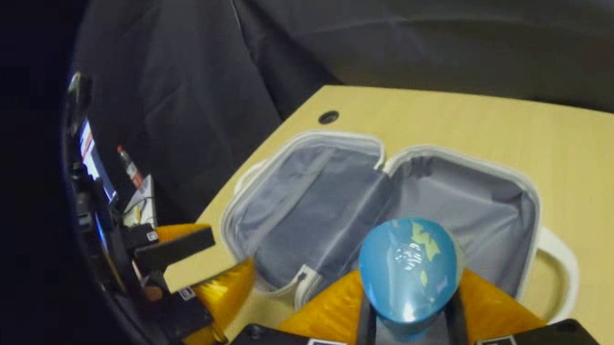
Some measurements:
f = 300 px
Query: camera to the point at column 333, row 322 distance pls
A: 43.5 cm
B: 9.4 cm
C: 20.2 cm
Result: B: 9.4 cm
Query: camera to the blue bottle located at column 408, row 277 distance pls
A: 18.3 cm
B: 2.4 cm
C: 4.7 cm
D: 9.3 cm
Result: D: 9.3 cm
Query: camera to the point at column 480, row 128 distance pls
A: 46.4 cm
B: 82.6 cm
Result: A: 46.4 cm
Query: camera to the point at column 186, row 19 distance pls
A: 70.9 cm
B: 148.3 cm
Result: A: 70.9 cm
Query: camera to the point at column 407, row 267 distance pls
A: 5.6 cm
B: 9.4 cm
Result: B: 9.4 cm
